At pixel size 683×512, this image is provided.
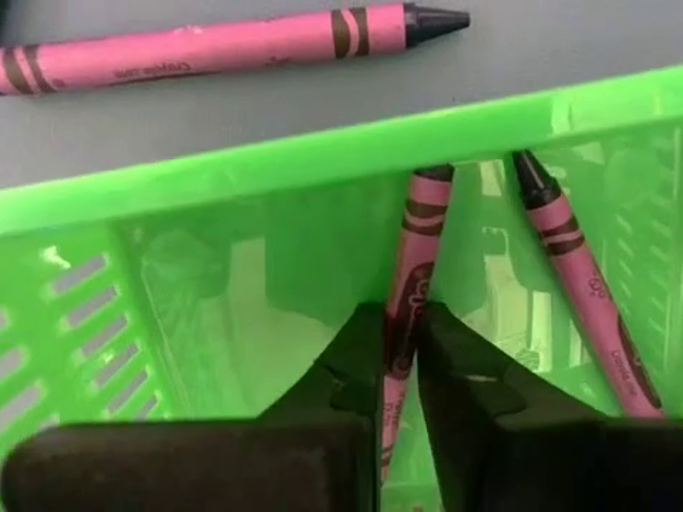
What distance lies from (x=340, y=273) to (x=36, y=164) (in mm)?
68

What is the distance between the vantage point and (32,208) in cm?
4.4

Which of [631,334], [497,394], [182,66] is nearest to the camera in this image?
[497,394]

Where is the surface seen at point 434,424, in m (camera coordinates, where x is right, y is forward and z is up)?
(0.018, 0.088, -0.032)

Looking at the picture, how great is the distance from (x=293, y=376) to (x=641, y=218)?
8.6 cm

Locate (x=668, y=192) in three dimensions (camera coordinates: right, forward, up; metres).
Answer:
(0.069, 0.095, 0.013)

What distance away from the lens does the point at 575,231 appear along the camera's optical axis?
0.09 metres

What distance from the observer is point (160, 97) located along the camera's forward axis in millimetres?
93

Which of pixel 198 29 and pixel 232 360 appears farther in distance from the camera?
pixel 232 360

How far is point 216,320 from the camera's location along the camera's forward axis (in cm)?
10.6

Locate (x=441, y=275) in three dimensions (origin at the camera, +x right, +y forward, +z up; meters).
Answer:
(0.022, 0.102, -0.004)

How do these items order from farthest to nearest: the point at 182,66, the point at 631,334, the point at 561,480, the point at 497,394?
the point at 631,334, the point at 182,66, the point at 497,394, the point at 561,480

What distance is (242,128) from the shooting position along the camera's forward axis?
94 mm

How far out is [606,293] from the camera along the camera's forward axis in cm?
9.8

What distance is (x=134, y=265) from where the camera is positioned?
10.2cm

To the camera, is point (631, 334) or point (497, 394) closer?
point (497, 394)

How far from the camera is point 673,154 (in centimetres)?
9.3

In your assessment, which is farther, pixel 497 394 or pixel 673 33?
pixel 673 33

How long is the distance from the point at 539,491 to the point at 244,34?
0.273 ft

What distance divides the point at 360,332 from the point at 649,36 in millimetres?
80

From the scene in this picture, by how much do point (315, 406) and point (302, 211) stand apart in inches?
1.84

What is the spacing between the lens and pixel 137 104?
9.3 cm
